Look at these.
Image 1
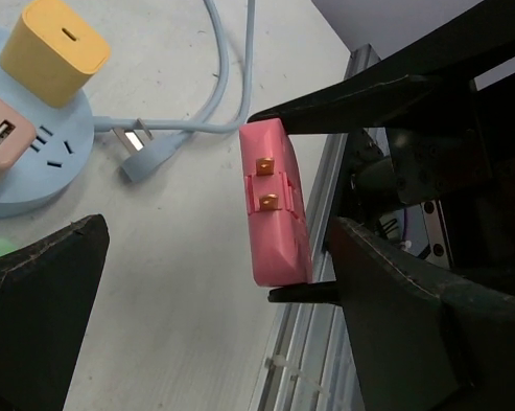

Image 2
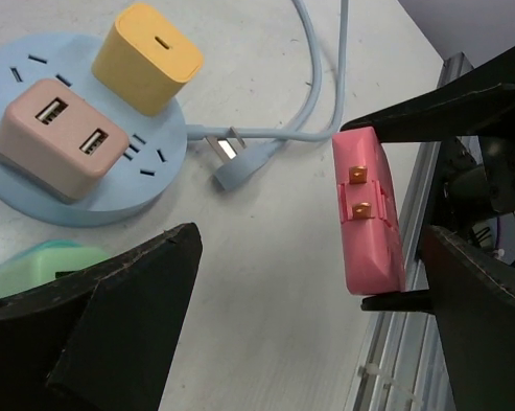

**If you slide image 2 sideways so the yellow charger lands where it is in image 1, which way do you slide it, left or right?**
left

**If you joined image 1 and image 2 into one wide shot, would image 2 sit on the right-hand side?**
no

